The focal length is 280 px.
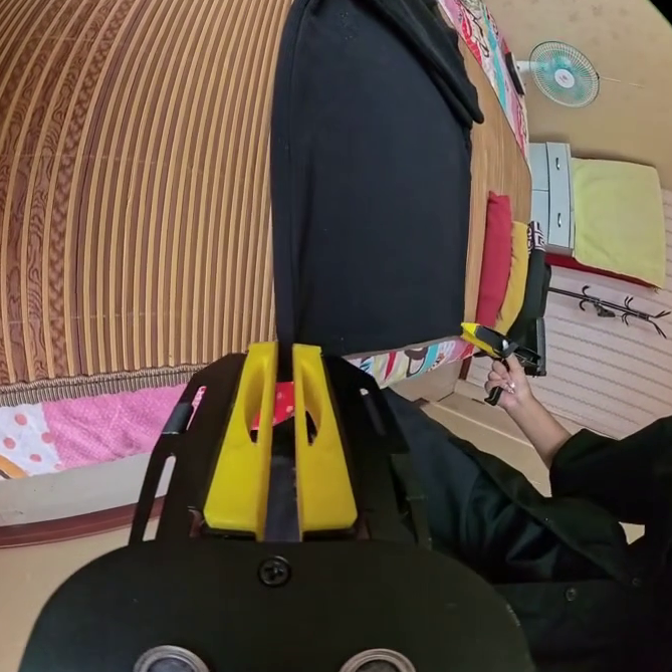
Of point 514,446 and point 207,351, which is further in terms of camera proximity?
point 514,446

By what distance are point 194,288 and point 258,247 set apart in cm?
6.4

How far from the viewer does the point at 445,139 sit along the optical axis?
1.354ft

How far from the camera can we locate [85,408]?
0.137m

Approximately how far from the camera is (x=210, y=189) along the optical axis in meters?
0.177

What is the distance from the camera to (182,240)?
17.0 centimetres

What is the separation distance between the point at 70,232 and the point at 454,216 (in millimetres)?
555

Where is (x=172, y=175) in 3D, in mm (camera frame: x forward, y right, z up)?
(153, -105, 111)

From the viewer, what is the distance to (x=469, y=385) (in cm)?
307.1

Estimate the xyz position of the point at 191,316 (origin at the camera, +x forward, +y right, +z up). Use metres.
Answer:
(0.186, -0.103, 0.015)

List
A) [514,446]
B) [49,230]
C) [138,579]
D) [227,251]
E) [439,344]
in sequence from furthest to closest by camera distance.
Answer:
[514,446] → [439,344] → [227,251] → [49,230] → [138,579]

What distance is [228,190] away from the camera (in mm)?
187

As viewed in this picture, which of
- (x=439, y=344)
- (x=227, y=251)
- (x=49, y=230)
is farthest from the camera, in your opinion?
(x=439, y=344)

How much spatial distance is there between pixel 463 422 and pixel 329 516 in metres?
2.350

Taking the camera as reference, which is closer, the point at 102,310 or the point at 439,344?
the point at 102,310

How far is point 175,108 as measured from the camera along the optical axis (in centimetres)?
14.0

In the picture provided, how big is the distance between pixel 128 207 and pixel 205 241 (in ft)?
0.197

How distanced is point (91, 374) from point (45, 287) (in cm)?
6.4

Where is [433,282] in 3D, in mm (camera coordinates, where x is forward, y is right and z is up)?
(459, 163, 88)

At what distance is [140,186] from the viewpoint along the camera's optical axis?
14.0 centimetres

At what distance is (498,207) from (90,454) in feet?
3.007

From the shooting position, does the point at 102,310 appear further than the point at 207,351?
No

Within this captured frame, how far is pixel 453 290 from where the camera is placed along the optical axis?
1.758 ft
